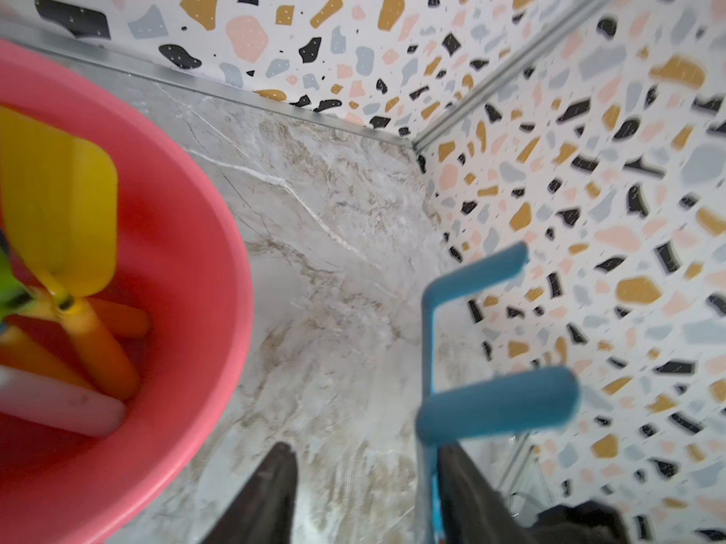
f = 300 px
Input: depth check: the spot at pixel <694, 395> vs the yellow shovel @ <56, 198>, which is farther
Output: The spot at pixel <694, 395>.
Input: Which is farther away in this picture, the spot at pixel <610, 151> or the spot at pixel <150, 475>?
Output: The spot at pixel <610, 151>.
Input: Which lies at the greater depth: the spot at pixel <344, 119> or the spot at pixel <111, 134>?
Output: The spot at pixel <344, 119>.
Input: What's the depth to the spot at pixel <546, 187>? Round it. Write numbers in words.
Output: Sixty-four centimetres.
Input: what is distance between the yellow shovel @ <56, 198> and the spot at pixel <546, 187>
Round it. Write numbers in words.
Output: Seventy-four centimetres.
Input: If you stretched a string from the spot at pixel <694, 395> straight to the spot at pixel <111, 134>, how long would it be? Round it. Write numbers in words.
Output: Eighty-six centimetres.
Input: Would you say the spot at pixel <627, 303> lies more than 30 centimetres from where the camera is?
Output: Yes.
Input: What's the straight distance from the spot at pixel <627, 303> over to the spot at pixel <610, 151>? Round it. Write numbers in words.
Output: Twenty-seven centimetres.
